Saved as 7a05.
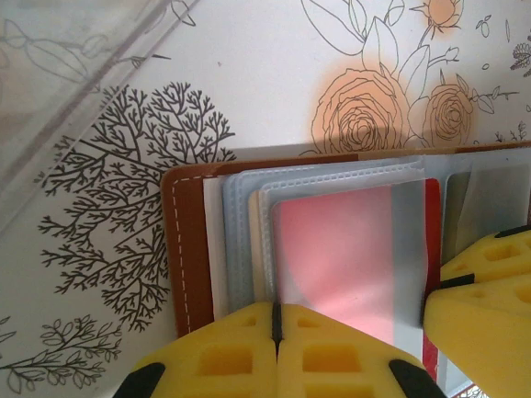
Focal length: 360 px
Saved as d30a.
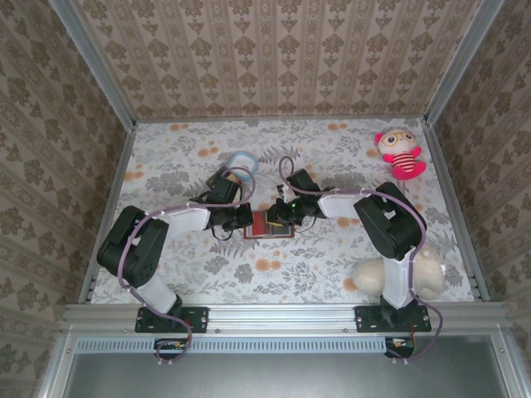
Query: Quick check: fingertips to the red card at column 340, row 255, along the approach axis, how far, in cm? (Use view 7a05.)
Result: 1.0 cm
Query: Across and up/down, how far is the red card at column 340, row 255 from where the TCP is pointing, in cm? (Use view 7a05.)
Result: Right 1.7 cm; up 1.4 cm
